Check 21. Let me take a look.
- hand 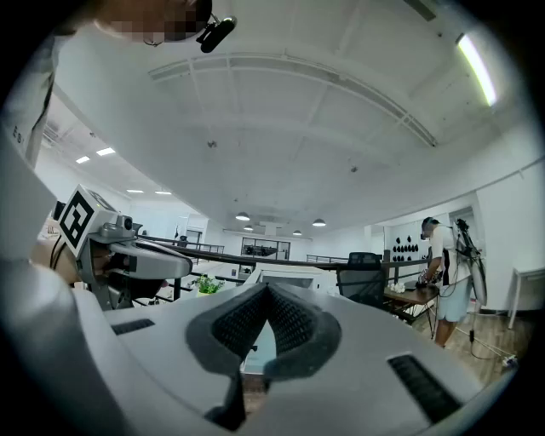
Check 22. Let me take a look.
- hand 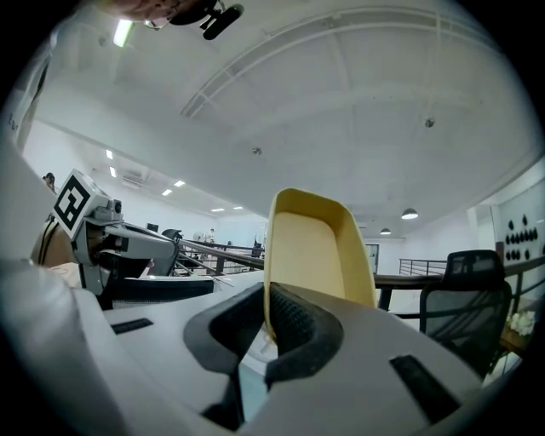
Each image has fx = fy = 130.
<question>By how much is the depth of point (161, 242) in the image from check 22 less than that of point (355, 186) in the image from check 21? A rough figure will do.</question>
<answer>3.7 meters.</answer>
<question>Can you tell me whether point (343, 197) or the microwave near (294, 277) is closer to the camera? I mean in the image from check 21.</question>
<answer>The microwave near (294, 277).</answer>
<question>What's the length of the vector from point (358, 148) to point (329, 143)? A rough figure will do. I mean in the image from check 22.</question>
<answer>Around 0.7 meters.</answer>
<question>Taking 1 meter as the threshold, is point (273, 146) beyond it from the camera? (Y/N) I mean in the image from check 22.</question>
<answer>Y.</answer>
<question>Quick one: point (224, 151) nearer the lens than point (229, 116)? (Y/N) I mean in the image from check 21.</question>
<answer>N.</answer>
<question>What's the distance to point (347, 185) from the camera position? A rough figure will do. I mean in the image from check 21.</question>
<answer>Around 3.8 meters.</answer>
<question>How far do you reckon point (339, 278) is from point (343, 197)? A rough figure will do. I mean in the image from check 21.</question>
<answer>Around 4.3 meters.</answer>
